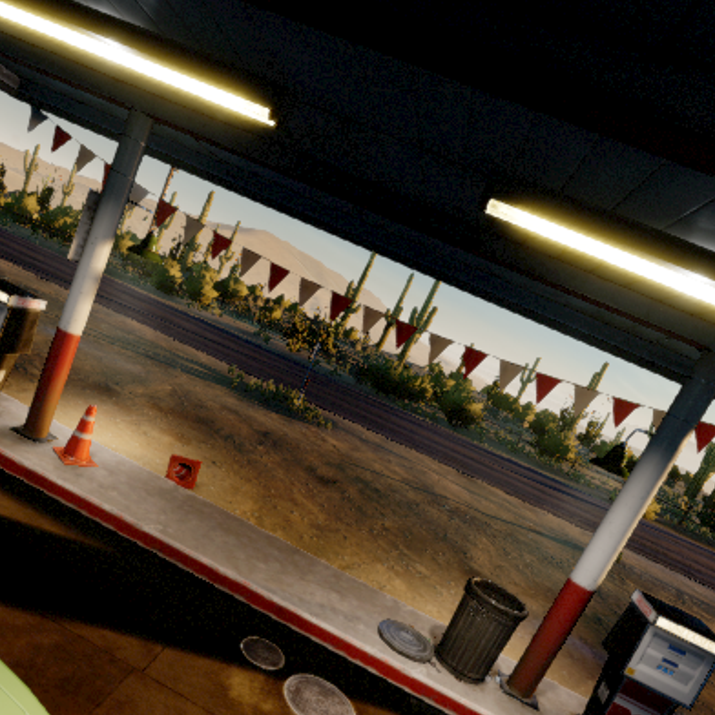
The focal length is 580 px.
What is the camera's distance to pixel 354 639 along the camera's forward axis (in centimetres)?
550

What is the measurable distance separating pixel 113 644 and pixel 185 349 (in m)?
13.5

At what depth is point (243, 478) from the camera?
9.01 meters

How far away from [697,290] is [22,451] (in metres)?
6.49

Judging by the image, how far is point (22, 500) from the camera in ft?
18.3

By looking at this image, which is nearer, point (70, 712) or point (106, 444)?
point (70, 712)

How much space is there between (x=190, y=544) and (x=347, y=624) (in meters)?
1.85

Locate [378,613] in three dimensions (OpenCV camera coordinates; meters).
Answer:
(0.22, 2.90, 6.27)

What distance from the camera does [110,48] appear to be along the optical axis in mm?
4641

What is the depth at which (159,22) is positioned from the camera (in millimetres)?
4246

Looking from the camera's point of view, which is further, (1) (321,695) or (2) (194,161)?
(2) (194,161)

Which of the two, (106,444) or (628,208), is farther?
(106,444)

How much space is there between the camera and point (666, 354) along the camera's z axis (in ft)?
26.2

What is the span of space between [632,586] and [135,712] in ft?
38.6

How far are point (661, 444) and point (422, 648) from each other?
308 cm

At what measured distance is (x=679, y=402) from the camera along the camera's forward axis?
18.9ft

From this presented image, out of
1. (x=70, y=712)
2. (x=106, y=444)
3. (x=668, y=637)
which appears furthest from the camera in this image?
(x=106, y=444)

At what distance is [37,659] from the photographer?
3651 millimetres

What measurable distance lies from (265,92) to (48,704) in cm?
445

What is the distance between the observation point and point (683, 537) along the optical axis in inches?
935

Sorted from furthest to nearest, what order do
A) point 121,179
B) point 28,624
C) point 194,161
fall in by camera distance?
point 194,161, point 121,179, point 28,624

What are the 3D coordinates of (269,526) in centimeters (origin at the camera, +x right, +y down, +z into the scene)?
(-124, 235, 774)

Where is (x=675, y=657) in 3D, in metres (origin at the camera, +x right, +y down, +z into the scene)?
(2.98, 2.86, 5.47)
